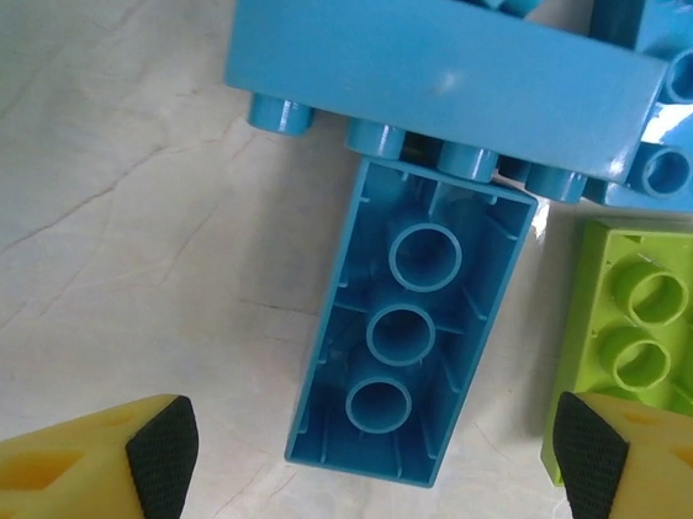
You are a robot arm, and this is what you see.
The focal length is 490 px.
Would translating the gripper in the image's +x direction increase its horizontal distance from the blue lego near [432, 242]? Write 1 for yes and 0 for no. 0
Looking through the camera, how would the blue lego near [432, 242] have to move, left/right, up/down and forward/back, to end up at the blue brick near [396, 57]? Left: 0.8 centimetres / up: 2.6 centimetres / back: 2.6 centimetres
